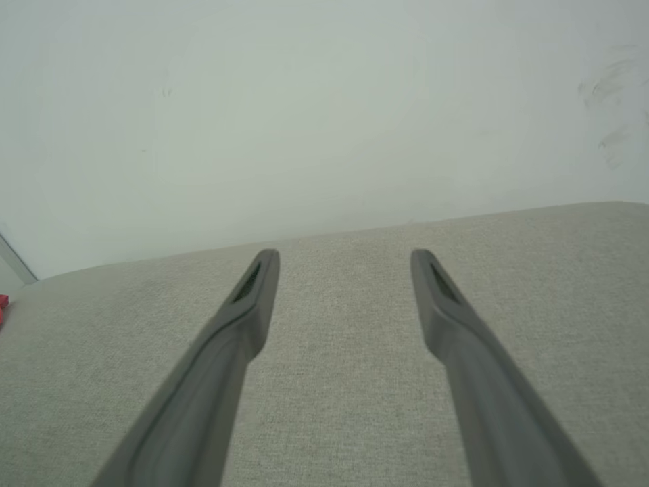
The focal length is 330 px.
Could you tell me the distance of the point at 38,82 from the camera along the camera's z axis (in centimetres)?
64.4

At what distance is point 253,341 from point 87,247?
0.967 m

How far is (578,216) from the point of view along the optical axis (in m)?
0.399

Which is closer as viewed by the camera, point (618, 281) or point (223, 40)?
point (618, 281)

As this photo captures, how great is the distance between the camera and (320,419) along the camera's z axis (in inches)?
9.60

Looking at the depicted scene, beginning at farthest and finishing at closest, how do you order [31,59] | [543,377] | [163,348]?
[31,59], [163,348], [543,377]

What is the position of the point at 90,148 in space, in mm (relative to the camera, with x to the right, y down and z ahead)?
(-494, -201, 702)

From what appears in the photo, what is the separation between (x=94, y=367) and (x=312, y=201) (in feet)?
1.473

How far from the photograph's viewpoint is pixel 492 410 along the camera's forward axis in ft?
0.201

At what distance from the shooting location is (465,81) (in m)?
0.521

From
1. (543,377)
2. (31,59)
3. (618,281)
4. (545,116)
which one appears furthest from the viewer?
(31,59)

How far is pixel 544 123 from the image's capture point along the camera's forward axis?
531 mm

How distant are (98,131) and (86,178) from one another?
4.92 inches

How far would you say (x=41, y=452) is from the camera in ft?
0.925

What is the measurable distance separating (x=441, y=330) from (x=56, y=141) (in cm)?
90.0

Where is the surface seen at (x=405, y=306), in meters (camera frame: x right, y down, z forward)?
(0.080, 0.061, 0.320)

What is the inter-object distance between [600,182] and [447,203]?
27.2cm

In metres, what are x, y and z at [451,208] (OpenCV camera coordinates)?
(0.250, -0.069, 0.638)

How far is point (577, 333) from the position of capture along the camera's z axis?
25.2cm

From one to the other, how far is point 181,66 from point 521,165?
634 millimetres

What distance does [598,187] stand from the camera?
567 millimetres

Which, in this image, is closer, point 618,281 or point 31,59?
point 618,281

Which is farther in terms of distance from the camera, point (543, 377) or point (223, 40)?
point (223, 40)
